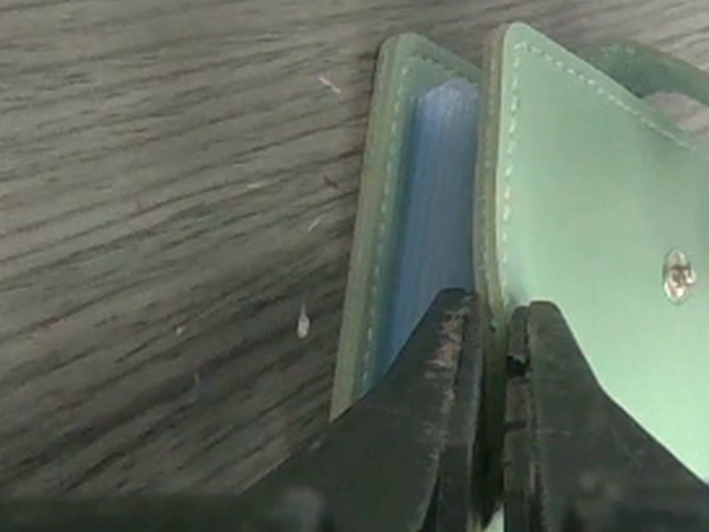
Say the depth of the spot at (151, 323). Answer in mm.

134 mm

Pick the nearer of the spot at (580, 286) and the spot at (689, 177).

the spot at (580, 286)

What is the depth value of the spot at (627, 234) in mm?

167 mm

Between the spot at (401, 219) and the spot at (27, 458), what's closest to the camera?

the spot at (27, 458)

how far between the spot at (27, 458) and the spot at (235, 406)
Answer in mm.

28 mm

Guess how far the spot at (235, 406) is from the lens. Answer in mm.

143 mm

